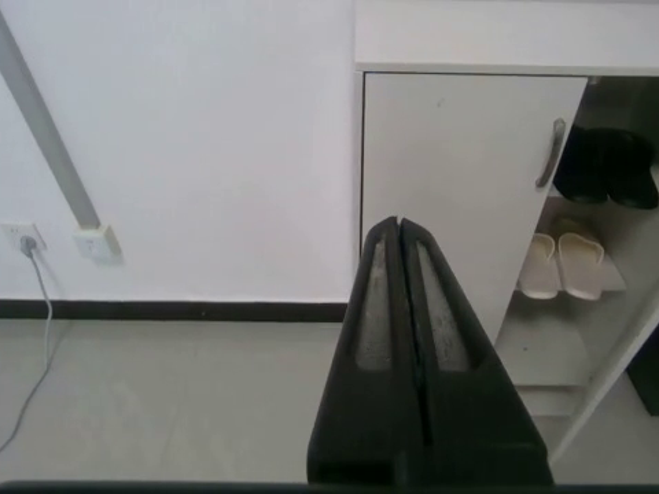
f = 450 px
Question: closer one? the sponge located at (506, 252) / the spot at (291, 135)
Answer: not visible

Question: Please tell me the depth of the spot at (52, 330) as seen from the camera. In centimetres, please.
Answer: 102.2 cm

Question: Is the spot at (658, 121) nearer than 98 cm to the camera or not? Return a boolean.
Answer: true

